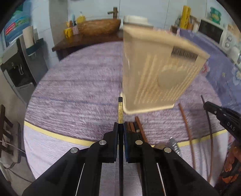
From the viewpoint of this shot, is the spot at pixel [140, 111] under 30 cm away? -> Yes.
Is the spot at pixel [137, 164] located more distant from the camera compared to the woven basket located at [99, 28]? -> No.
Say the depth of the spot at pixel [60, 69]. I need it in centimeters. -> Around 28.6 cm.
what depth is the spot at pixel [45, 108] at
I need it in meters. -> Around 0.185 m.
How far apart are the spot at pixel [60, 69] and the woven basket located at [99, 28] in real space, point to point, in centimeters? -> Around 47.7 cm.
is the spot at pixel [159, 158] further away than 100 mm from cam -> No.
